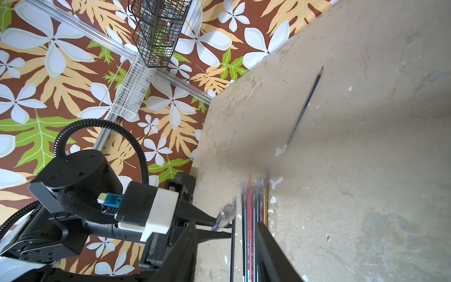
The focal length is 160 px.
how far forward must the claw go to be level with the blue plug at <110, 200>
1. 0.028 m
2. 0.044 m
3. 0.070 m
2
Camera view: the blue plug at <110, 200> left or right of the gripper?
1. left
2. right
1
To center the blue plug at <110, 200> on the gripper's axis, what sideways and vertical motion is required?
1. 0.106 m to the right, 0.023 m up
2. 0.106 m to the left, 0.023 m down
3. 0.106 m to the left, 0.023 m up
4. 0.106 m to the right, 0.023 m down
2
